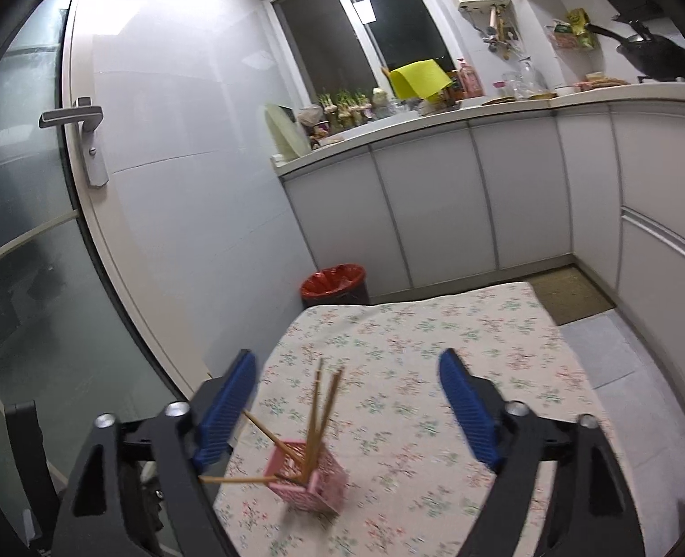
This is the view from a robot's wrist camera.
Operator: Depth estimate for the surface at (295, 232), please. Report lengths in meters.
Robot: 1.164 metres
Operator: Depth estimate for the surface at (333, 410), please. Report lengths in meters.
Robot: 0.462 metres
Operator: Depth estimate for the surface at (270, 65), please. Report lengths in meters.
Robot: 1.219 metres
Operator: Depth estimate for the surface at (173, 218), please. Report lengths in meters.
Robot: 0.578 metres
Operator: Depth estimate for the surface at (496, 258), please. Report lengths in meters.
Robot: 1.065 metres
